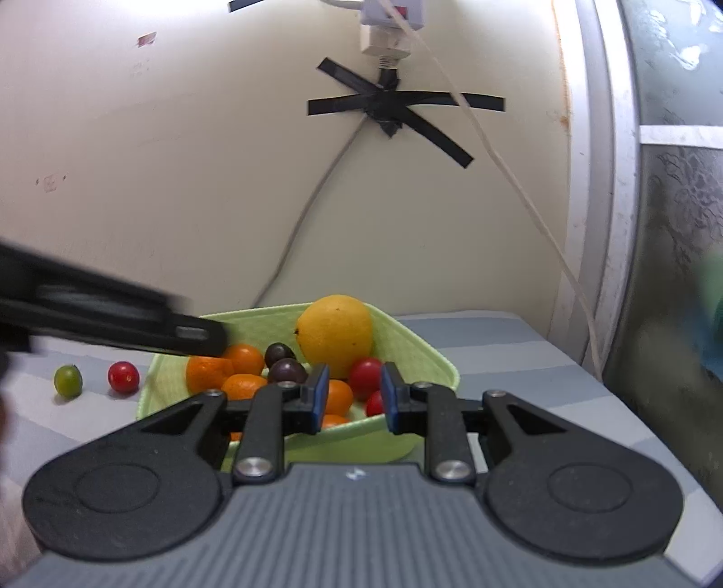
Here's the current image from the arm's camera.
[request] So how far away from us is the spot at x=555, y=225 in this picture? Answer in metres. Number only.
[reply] 0.386
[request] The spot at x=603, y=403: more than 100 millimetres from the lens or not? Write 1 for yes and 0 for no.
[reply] 1
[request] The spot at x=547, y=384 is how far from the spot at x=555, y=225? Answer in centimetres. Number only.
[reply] 24.5
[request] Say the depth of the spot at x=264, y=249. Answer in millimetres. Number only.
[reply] 388
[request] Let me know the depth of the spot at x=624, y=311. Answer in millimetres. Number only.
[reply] 330
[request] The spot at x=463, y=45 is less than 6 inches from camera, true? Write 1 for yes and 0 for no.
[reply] 0
